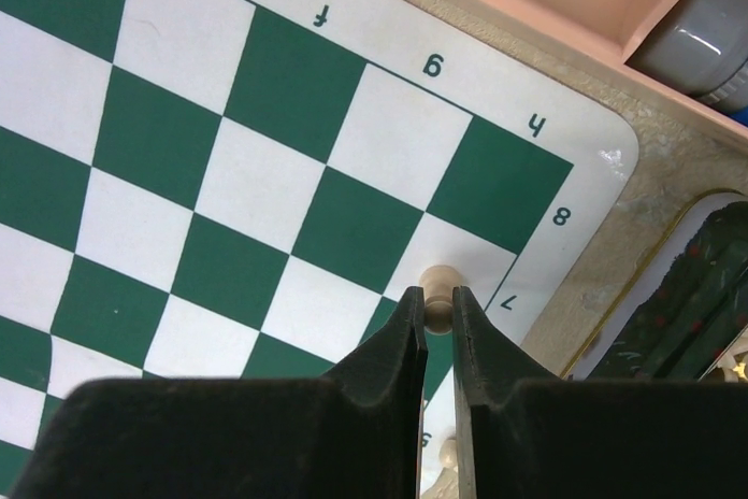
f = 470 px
Operator: please estimate depth for the board at x=262, y=144
Robot: It's roughly 15.6 centimetres from the lens.
Operator: How far forward of the tool tip is the pale tan pawn at x=440, y=279, along the tool axis?
Robot: About 1.4 centimetres along the axis.
Operator: On which side, left or right, of the fingers is the board at x=262, y=144?
Robot: The board at x=262, y=144? left.
